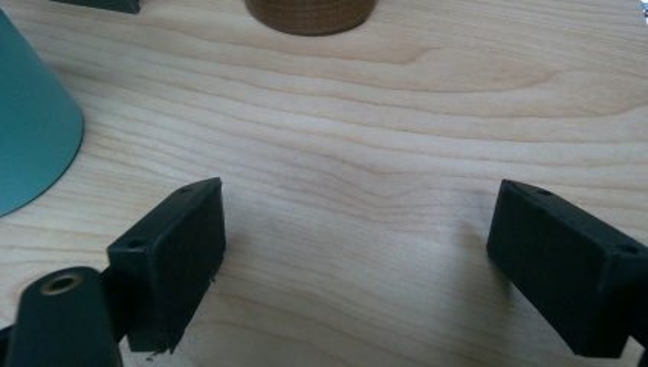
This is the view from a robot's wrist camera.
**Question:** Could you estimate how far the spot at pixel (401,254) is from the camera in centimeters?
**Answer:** ~10.0 centimeters

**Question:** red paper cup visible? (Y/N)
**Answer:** N

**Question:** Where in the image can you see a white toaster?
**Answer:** This image doesn't seem to have a white toaster in it.

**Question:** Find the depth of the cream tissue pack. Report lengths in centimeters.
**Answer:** There isn't a cream tissue pack in this view.

